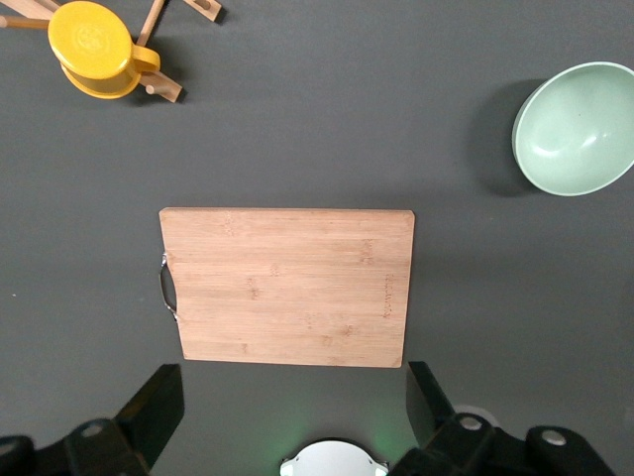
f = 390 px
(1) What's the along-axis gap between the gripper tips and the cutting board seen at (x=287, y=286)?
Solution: 361 mm
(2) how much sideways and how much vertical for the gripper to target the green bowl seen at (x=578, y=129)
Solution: right: 304 mm, then up: 166 mm
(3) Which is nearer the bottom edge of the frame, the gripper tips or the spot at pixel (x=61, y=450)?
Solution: the spot at pixel (x=61, y=450)
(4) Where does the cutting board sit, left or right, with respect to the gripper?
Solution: left
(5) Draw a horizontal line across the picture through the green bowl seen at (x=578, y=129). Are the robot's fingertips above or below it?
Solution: below
